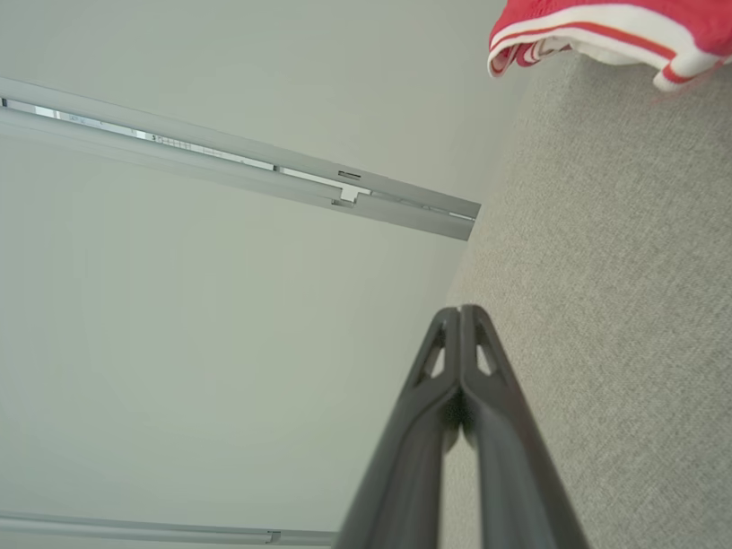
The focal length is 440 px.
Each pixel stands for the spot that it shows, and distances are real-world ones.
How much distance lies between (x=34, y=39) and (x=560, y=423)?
0.726 meters

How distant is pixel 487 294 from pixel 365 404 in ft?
1.998

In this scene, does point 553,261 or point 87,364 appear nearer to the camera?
point 553,261

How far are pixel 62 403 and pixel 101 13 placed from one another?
2.126 ft

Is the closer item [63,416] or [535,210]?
[535,210]

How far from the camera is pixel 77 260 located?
733 mm

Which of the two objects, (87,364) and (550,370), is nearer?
(550,370)

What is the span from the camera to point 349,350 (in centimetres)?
82.0

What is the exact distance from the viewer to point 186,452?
92.0 centimetres

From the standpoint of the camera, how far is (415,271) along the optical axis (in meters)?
0.748

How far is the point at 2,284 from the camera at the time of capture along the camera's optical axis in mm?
751

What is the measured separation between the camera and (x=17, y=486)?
953mm

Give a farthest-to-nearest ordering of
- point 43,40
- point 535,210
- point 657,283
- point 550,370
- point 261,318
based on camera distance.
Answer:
1. point 261,318
2. point 43,40
3. point 535,210
4. point 550,370
5. point 657,283

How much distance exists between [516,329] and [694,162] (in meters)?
0.143

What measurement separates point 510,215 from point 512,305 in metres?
0.074

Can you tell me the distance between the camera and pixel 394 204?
0.690m

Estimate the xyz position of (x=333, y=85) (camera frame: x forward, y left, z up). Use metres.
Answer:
(0.609, 0.042, 0.252)

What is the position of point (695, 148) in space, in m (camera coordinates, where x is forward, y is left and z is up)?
(0.155, -0.130, 0.051)

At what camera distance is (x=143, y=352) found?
0.813 metres

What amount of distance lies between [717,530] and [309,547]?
1.132 m

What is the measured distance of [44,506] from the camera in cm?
98.1

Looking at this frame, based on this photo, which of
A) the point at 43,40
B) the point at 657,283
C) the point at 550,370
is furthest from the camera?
the point at 43,40

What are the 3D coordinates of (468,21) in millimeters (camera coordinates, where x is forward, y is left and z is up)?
(568, -134, 332)
